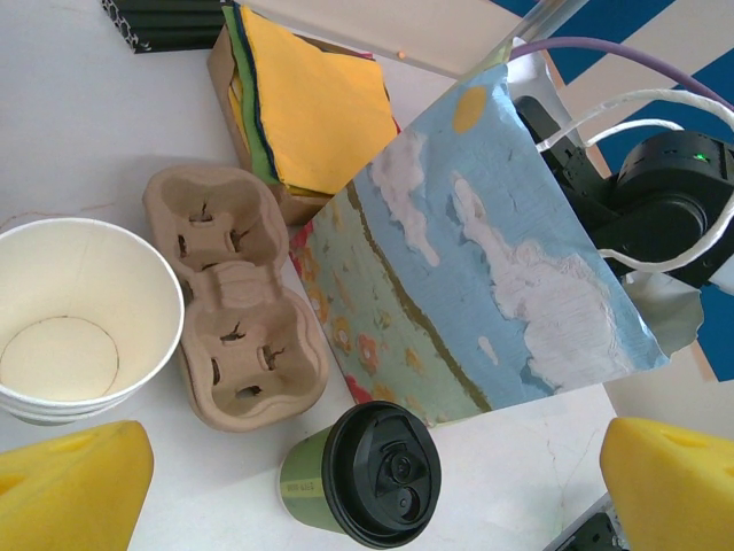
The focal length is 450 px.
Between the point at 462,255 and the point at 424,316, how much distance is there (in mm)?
61

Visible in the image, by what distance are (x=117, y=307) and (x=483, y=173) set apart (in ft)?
0.76

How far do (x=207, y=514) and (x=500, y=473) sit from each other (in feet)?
1.05

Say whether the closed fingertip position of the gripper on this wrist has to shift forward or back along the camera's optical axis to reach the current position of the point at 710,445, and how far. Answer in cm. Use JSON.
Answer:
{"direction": "back", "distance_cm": 1.8}

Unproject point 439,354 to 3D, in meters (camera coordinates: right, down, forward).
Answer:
(0.054, 0.059, 0.336)

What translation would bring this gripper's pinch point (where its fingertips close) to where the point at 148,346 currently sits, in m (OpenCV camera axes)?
(-0.123, 0.005, 0.155)

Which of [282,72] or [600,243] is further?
[282,72]

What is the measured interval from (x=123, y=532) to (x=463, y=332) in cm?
25.5

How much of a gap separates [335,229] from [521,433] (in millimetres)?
351

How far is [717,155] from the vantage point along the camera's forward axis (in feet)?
0.79

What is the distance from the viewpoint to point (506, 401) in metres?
0.31

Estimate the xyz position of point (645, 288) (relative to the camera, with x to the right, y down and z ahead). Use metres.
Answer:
(0.167, 0.008, 0.269)

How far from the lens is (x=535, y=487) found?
1.704 ft

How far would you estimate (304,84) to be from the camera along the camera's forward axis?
1.572 feet

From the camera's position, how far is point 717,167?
229 millimetres

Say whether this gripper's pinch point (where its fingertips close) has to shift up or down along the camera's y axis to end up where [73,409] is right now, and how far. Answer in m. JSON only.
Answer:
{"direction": "down", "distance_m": 0.021}

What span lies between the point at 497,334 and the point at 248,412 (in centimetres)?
17.6

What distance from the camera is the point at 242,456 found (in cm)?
34.8

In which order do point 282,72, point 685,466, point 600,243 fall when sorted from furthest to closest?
1. point 282,72
2. point 600,243
3. point 685,466

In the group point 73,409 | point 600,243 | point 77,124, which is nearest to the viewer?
point 73,409

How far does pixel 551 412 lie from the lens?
23.35 inches

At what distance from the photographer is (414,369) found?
0.36m

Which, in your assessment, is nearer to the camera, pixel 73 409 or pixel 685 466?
pixel 685 466

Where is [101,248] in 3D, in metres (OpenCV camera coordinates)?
(-0.136, -0.013, 0.229)

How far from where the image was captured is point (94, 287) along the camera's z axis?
25.8 cm

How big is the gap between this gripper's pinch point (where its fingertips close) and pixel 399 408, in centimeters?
22.6

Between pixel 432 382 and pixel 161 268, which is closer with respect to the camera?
pixel 161 268
